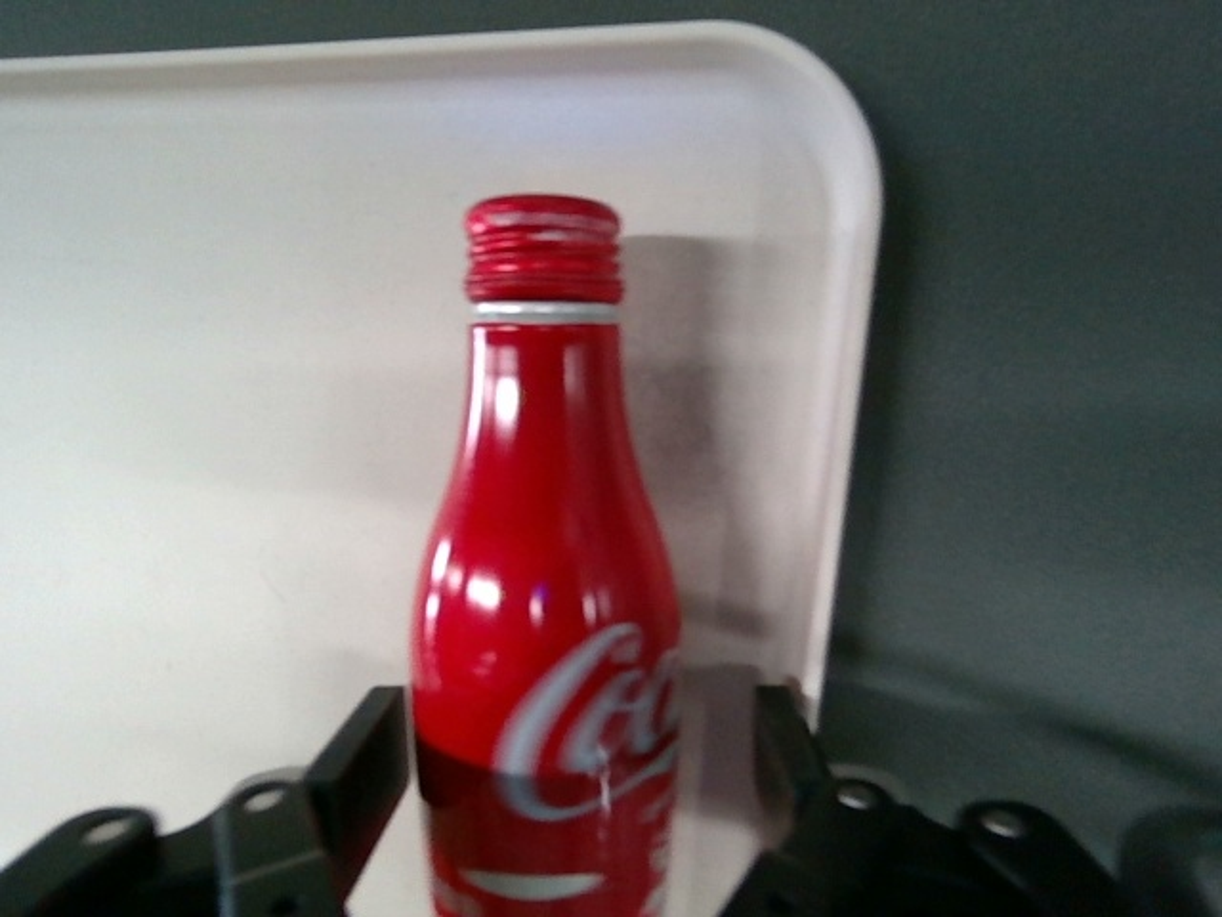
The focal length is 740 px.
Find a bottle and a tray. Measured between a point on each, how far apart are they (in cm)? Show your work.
Bottle: pixel (545, 621), depth ~ 12.0 cm
Tray: pixel (231, 239), depth ~ 18.8 cm
Difference across the image ~ 12.1 cm
Depth difference = 18.8 - 12.0 = 6.8 cm
Total distance = sqrt(difference across the image**2 + depth difference**2) = sqrt(12.1**2 + 6.8**2) = 13.9 cm
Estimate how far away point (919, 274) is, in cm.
14.2
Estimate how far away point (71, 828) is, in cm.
9.5
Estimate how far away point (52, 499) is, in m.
0.22
